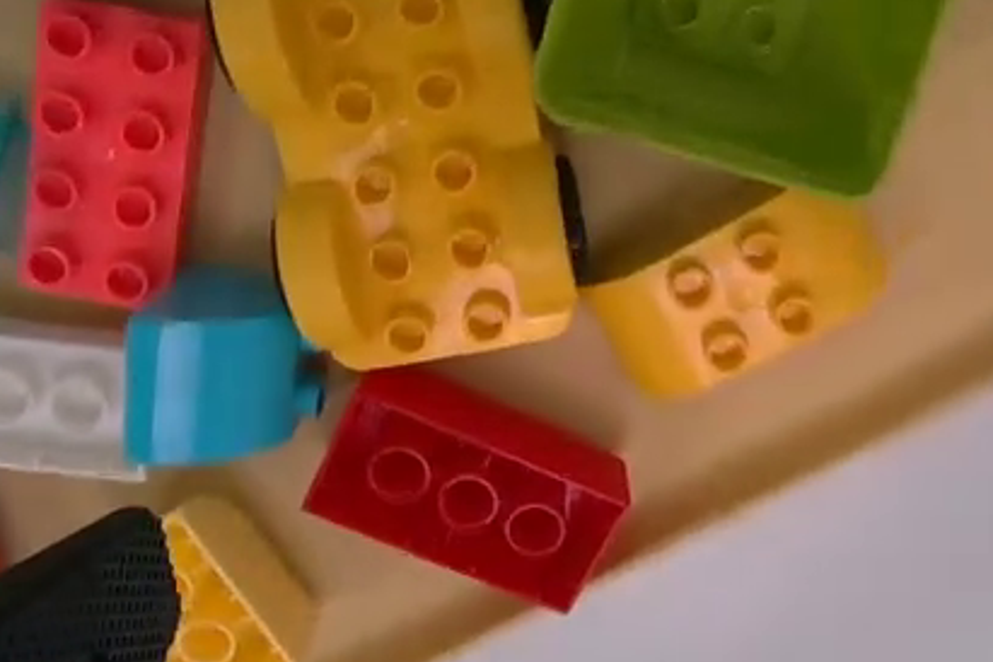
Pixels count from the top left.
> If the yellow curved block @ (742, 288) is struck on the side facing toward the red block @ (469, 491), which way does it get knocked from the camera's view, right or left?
right
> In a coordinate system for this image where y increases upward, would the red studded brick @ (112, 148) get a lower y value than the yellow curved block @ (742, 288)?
no
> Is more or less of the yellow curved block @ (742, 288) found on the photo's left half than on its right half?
less
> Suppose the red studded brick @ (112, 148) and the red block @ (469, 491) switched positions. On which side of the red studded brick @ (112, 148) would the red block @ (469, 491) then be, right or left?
left
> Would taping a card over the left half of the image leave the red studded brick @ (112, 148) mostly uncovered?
no
